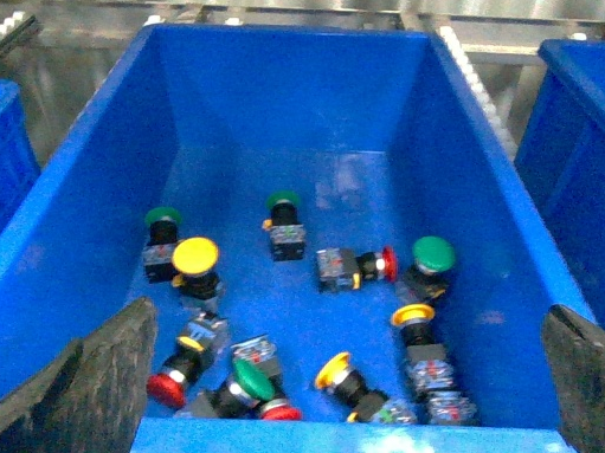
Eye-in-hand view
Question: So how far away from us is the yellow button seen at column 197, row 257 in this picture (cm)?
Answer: 42.7 cm

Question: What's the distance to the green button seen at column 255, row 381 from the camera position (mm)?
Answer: 341 mm

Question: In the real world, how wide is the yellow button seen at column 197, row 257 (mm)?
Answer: 41 mm

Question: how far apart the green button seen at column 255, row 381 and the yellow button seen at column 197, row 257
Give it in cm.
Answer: 13.3 cm

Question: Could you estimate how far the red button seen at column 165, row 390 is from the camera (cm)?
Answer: 34.9 cm

